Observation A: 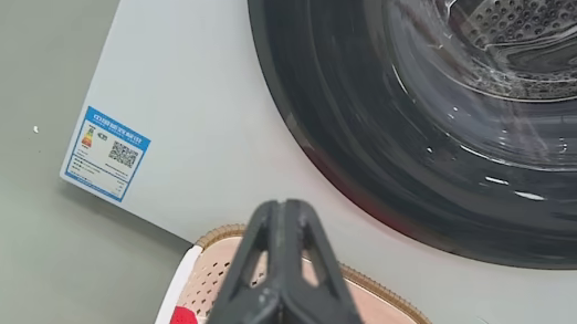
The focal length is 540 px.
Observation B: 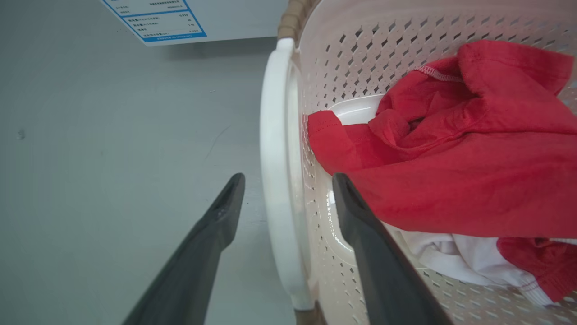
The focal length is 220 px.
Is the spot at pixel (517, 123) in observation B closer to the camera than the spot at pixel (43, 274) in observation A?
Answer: Yes.
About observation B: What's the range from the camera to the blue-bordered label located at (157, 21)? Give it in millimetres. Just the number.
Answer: 211
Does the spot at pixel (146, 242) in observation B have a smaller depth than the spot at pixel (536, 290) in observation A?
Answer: Yes.
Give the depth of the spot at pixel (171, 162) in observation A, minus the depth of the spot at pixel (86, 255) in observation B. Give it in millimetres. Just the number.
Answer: 305
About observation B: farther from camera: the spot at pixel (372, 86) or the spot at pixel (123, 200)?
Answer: spot at pixel (123, 200)
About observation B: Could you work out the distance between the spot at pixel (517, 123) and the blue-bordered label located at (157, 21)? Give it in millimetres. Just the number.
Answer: 321
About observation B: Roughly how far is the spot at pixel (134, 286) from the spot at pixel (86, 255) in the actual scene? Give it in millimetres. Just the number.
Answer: 71
